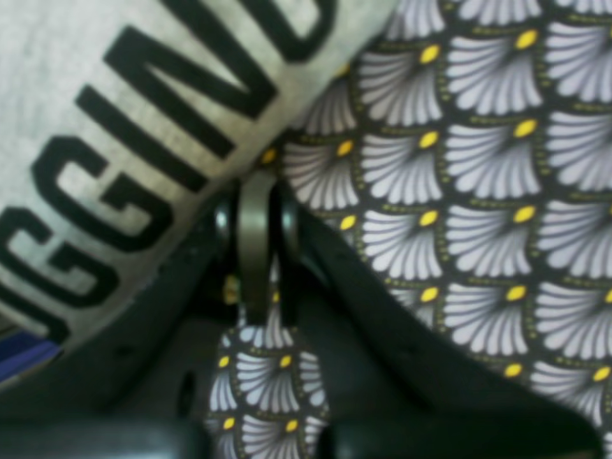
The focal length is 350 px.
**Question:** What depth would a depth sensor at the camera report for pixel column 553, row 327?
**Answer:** Maybe 12.7 cm.

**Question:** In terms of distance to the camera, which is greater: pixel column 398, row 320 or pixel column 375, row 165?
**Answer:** Pixel column 375, row 165 is more distant.

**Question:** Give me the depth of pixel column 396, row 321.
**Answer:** Approximately 6.7 cm.

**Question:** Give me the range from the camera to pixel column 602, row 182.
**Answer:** Looks like 11.9 cm.

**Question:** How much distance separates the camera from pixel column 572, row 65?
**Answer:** Approximately 11.5 cm.

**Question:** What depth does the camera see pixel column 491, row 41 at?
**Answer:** Roughly 11.5 cm.

